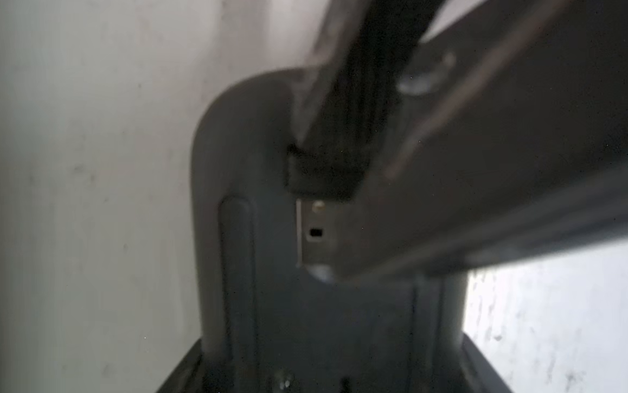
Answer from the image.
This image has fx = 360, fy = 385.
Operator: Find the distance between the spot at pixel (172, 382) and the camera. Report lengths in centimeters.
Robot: 7.4 cm
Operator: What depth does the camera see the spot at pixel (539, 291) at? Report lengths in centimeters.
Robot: 9.3 cm
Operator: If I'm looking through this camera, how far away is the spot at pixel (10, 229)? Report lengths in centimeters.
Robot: 9.4 cm
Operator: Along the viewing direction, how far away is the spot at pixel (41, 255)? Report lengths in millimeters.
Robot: 96 mm
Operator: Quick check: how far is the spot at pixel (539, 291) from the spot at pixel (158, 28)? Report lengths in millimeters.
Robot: 109 mm
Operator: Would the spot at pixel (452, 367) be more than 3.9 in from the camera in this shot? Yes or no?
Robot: no
